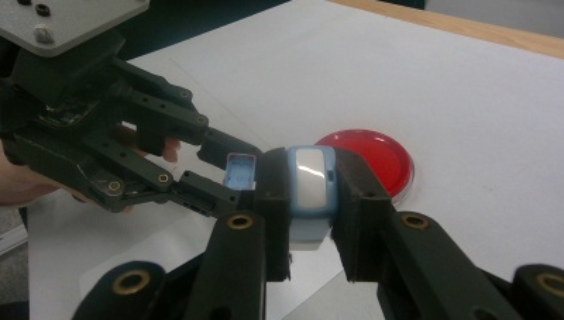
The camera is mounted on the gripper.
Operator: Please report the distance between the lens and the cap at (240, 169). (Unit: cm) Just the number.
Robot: 17.6
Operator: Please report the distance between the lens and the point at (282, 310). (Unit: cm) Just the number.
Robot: 17.2
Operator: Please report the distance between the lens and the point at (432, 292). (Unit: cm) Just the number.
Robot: 5.0
